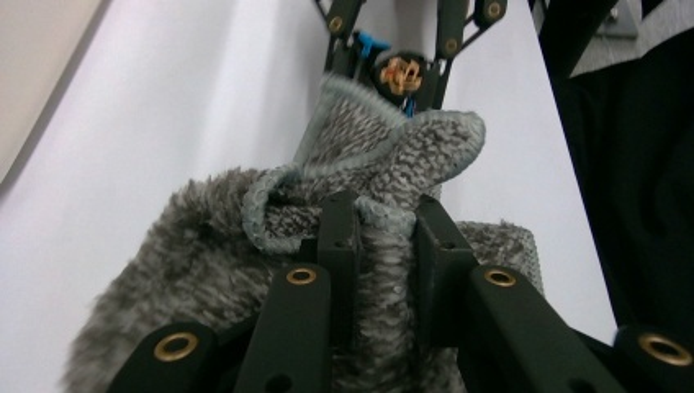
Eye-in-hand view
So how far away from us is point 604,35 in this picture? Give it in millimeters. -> Approx. 1139 millimeters.
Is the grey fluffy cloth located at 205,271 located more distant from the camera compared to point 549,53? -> No.
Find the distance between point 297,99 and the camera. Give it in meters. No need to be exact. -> Approx. 0.22 meters.
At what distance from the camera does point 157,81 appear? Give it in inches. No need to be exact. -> Approx. 9 inches.
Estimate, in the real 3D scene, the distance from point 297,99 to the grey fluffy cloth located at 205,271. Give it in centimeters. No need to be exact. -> Approx. 14 centimeters.
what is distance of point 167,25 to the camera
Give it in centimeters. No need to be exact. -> Approx. 24 centimeters.
